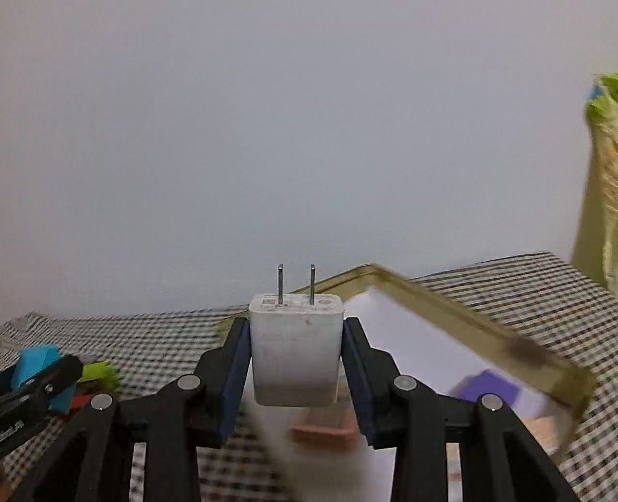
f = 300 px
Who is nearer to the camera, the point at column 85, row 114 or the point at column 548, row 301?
Closer: the point at column 548, row 301
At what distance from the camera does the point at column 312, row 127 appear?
I'd say 33.4 centimetres.
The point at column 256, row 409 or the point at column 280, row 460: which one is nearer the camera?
It's the point at column 280, row 460.
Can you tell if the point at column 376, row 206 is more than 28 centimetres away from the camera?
yes
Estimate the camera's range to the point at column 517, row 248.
38.9 centimetres from the camera.
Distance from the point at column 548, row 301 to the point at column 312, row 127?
About 36.0 centimetres.
